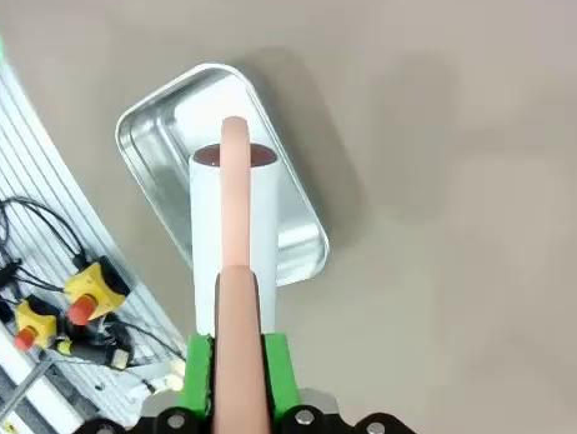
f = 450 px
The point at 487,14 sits 29 centimetres from the camera.
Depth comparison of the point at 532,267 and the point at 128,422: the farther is the point at 128,422.
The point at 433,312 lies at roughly 42 centimetres from the camera.
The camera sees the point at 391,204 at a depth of 38 centimetres.
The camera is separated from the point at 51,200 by 67 centimetres.
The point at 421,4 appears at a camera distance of 30 centimetres.
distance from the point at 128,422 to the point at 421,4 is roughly 100 centimetres
